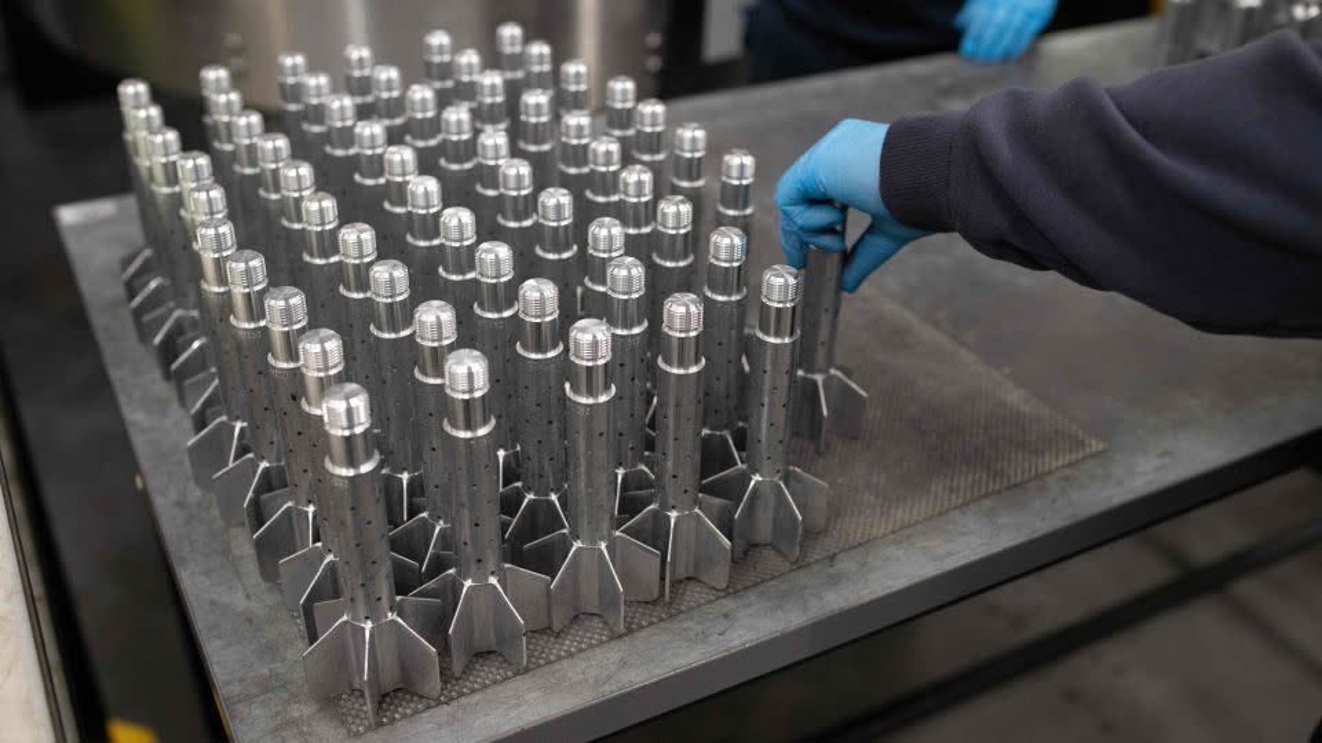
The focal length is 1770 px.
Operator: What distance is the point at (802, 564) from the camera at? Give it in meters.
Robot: About 1.056 m from the camera.
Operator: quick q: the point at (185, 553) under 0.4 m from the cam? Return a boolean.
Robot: False
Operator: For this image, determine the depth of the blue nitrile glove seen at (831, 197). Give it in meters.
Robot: Estimated at 1.118 m.
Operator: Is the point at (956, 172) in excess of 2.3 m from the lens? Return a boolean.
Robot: False
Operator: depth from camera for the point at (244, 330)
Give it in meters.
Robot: Maybe 1.023 m.
